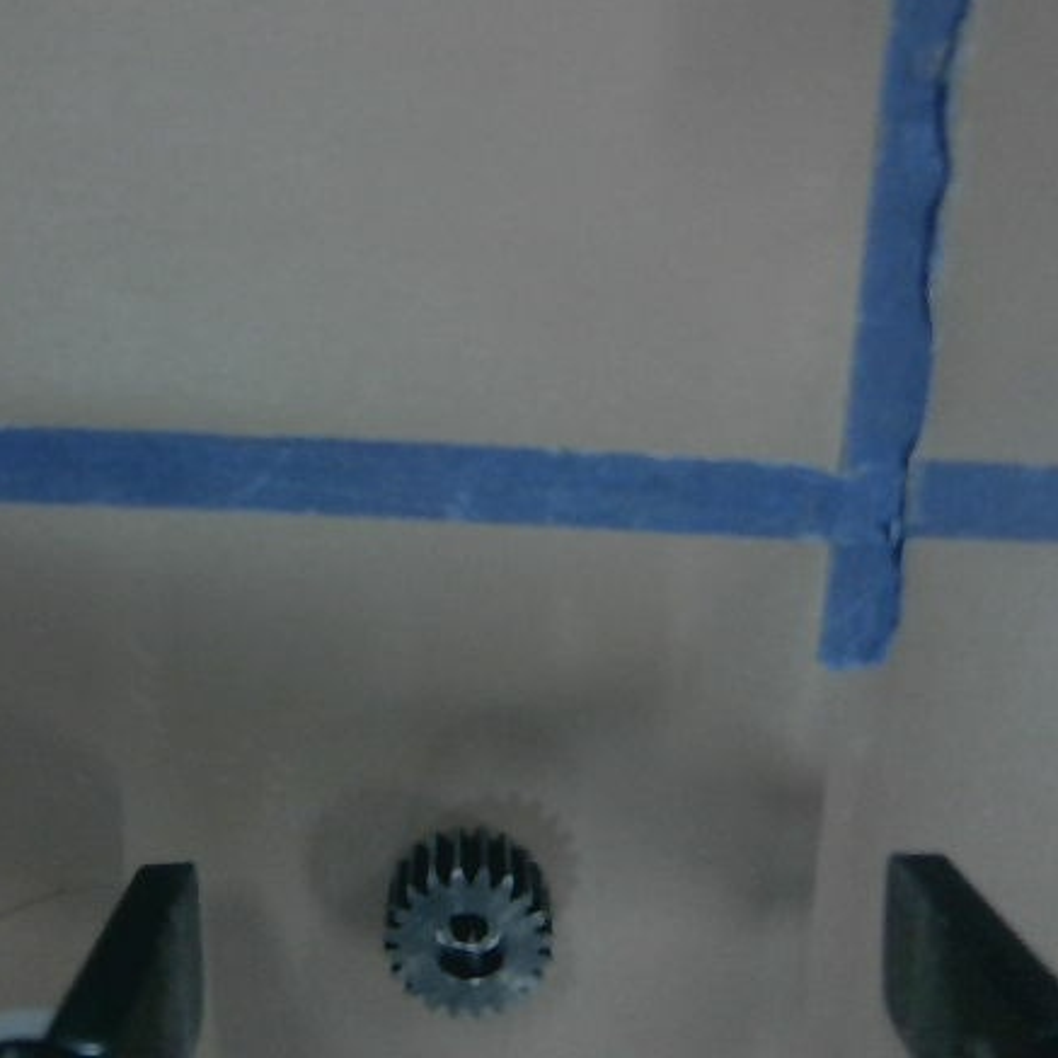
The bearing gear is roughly 21 millimeters across.
